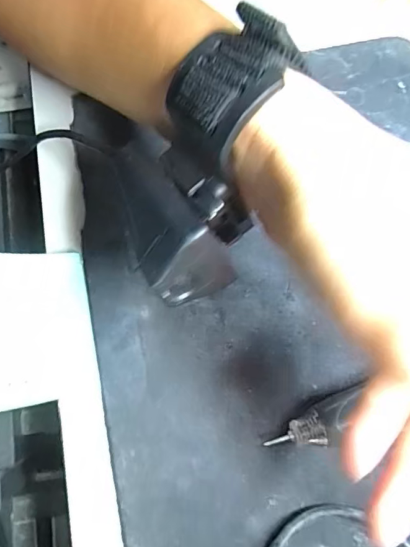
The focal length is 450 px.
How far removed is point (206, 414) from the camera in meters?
0.243

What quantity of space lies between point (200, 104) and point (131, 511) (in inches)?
7.66

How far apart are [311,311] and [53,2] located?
203mm

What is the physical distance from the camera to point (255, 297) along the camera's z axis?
25.9 centimetres

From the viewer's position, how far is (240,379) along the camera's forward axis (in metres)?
0.248

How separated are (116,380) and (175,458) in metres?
0.048

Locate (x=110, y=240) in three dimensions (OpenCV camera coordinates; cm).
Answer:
(-5.7, -2.0, 25.8)

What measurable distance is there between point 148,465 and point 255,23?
204mm

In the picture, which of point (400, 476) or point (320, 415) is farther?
point (320, 415)

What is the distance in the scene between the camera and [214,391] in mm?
246

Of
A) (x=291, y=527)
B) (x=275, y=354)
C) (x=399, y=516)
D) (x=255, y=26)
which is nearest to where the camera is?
(x=255, y=26)

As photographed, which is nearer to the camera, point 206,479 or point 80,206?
point 206,479

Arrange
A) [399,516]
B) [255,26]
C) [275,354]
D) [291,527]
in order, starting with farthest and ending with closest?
[275,354], [291,527], [399,516], [255,26]

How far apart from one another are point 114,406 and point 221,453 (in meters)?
0.058

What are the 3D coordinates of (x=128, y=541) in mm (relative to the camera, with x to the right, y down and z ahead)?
(-39, 124, 226)

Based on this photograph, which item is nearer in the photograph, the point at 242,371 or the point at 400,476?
the point at 400,476

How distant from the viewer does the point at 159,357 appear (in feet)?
0.809

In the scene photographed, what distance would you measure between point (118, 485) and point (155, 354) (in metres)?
0.064

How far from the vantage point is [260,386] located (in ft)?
0.817

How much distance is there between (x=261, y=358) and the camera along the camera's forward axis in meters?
0.252

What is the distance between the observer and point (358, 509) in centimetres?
23.7

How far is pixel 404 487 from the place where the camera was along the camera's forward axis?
165 millimetres

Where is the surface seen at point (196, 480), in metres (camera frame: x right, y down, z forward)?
(-0.007, 0.100, 0.236)
